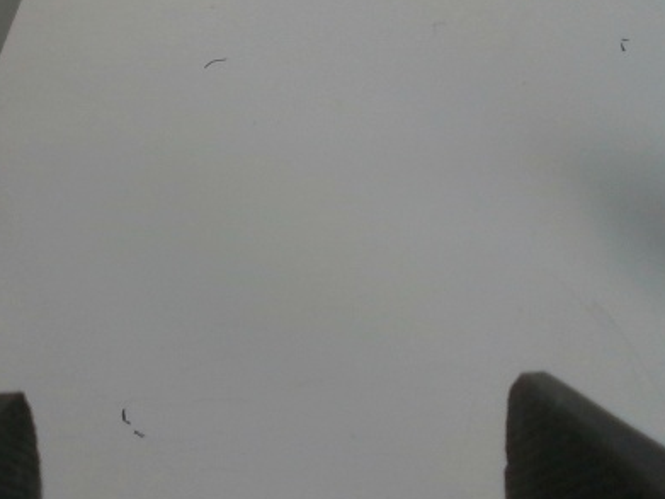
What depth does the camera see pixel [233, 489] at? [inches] 12.7in
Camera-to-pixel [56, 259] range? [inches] 15.6in
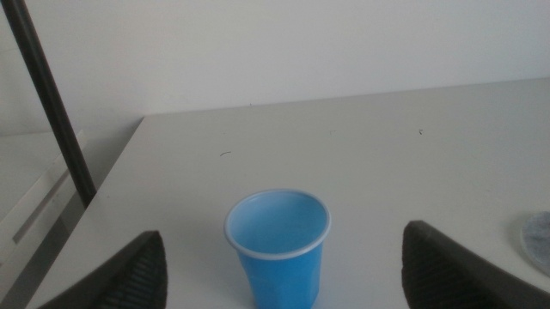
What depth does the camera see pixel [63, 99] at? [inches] 25.2in
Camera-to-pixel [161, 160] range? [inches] 20.6in
